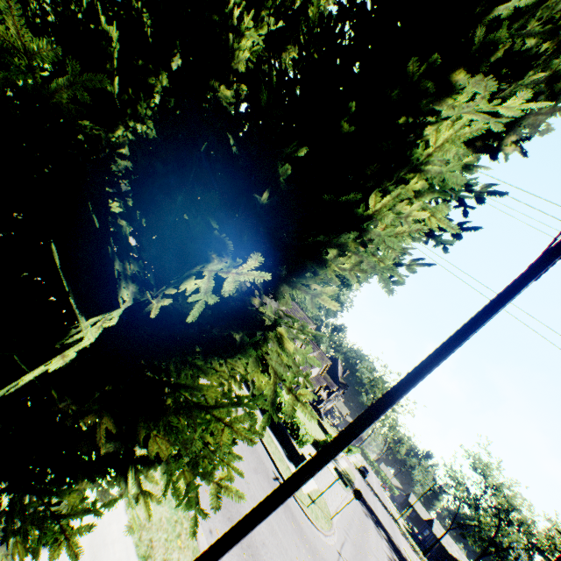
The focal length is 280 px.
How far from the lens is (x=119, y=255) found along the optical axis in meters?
2.63

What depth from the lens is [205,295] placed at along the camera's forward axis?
7.36 feet

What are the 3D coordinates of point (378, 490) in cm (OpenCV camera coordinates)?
(2372, 5094, 6806)

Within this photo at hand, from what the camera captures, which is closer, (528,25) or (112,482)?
(112,482)

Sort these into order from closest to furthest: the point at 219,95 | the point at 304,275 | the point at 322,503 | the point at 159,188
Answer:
the point at 159,188
the point at 304,275
the point at 219,95
the point at 322,503

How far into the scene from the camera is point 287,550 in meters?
9.48

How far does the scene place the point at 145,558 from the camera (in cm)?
485

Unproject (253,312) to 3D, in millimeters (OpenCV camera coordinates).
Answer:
(-302, 361, 3164)

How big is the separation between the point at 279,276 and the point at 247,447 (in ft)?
39.7

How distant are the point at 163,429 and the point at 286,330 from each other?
1.51 meters

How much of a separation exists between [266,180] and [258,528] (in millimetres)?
10650

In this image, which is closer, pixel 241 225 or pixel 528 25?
pixel 241 225

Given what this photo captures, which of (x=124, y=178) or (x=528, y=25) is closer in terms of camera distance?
(x=124, y=178)

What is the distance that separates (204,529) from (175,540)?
1341 millimetres

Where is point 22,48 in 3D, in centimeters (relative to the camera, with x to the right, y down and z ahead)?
(-150, -135, 163)

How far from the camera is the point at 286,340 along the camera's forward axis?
3207mm

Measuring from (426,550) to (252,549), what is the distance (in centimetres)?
7280

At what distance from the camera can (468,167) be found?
10.8 feet

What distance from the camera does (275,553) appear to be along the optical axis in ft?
28.7

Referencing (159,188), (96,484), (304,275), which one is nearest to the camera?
(96,484)

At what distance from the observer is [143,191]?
3.27 m

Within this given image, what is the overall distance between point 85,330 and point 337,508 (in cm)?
2427

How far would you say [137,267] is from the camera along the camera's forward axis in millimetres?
2416
